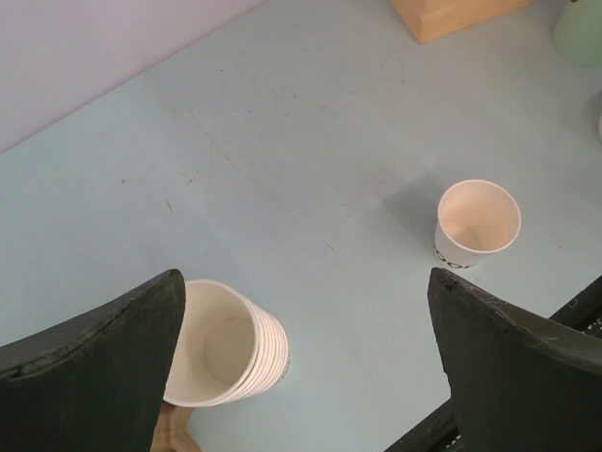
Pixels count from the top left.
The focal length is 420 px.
The point at [19, 222] lies at roughly 64.9cm from the camera.
The distance from the camera to the point at [329, 415] is 49.2cm.
Checking the point at [287, 172] against the point at [552, 248], the farther from the camera turns out to be the point at [287, 172].
The point at [287, 172] and the point at [514, 37] sit about 43.9cm from each other.
Comparing the point at [366, 410] and the point at [355, 160], the more distant object is the point at [355, 160].
The point at [514, 37] lies at roughly 67.3cm from the camera.
